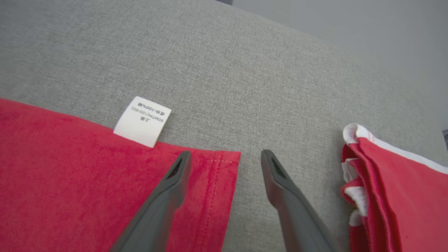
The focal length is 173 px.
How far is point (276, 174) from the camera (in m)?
0.086
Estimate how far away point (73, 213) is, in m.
0.088
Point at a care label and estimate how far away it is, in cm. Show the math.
Pixel: (142, 121)
Endpoints: (122, 112), (162, 129)
Size in pixels = sqrt((162 - 122)^2 + (129 - 112)^2) = 43 px
Actual size ≈ 2.6 cm
Distance = focal length * actual size / size in pixels = 173 * 2.6 / 43 = 10.5 cm
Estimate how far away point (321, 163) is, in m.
0.139
